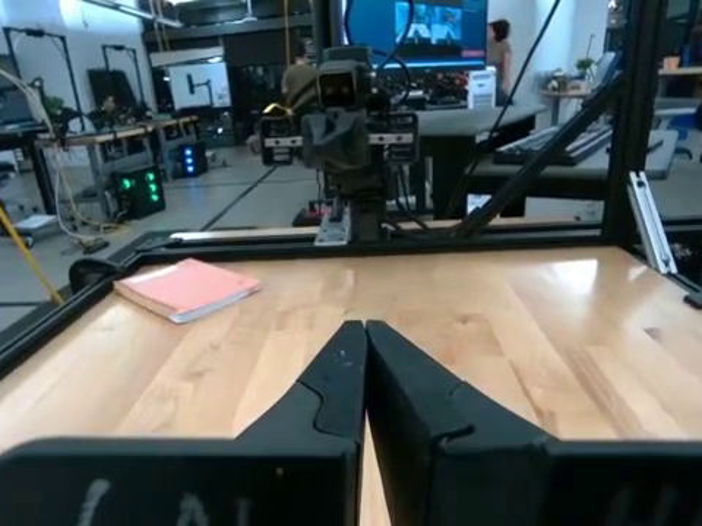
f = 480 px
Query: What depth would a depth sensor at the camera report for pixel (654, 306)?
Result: 1.7 feet
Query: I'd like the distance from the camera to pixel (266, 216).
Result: 12.5 feet
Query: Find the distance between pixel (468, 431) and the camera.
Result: 0.2 feet
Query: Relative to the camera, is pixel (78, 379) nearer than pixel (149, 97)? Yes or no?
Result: yes
